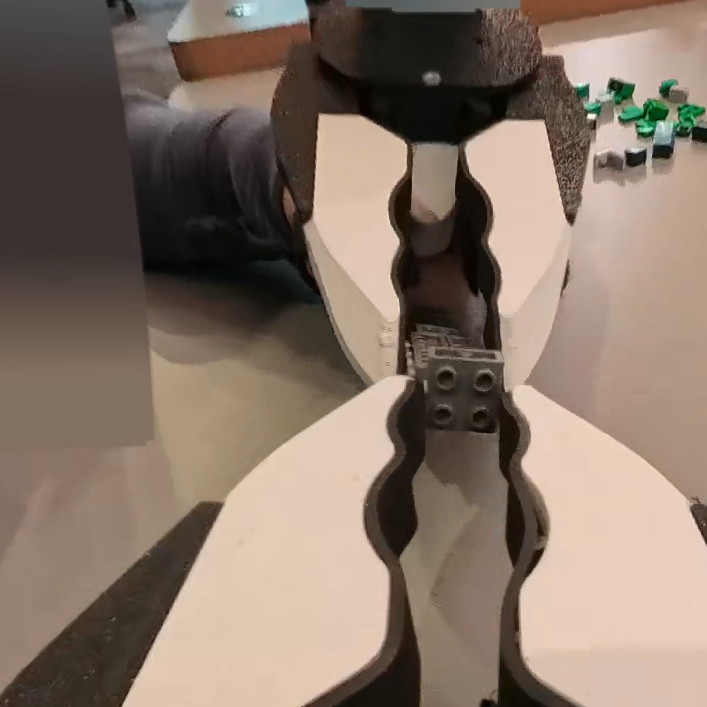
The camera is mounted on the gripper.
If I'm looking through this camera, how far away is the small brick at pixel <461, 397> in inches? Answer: 5.5 inches
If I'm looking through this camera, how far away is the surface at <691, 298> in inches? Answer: 10.5 inches
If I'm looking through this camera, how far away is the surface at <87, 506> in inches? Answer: 9.7 inches
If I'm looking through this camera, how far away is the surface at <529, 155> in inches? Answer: 7.9 inches
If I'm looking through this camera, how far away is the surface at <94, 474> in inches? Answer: 10.2 inches
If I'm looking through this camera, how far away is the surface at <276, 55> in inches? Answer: 25.1 inches
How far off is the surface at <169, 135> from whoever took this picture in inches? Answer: 13.7 inches
